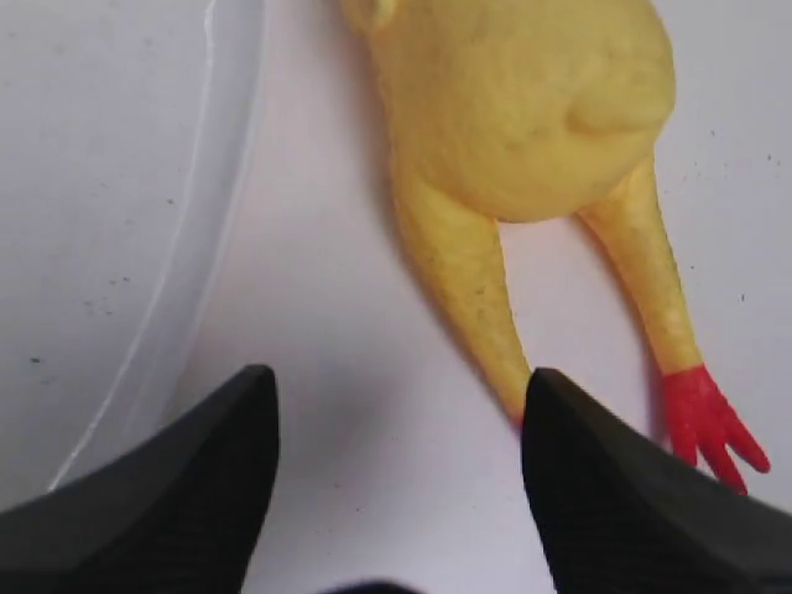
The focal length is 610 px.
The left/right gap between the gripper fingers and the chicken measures 1.1 in right.
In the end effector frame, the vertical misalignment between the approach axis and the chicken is 2.4 in up.
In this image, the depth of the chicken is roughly 5.3 in.
